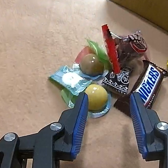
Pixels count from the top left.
Measured from the camera, the yellow jelly cup near (96, 97) is 14.8 cm away.
From the small black patterned packet near (119, 80) to the brown jelly cup near (91, 63) it is 3.5 cm.
Taking depth into account, the pale blue wrapped sweet near (69, 79) and the yellow jelly cup near (96, 97) are 3.5 cm apart.
Of the pale blue wrapped sweet near (69, 79) and the surface at (145, 110), the more remote from the camera is the pale blue wrapped sweet near (69, 79).
The camera is separated from the small black patterned packet near (119, 80) by 16.6 cm.
The distance from the camera to the brown jelly cup near (91, 63) is 16.9 cm.
